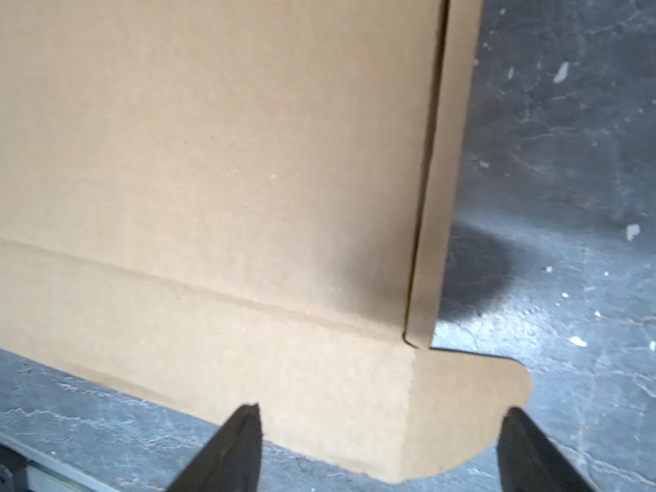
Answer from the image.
Q: If the small ear at pixel (x=450, y=402) were slid straight up to the top edge of the photo, would it still be in the right half?
A: yes
Q: To drag the cardboard at pixel (x=170, y=61) away from the centre of the photo, which way should it be pulled, right or left?
A: left
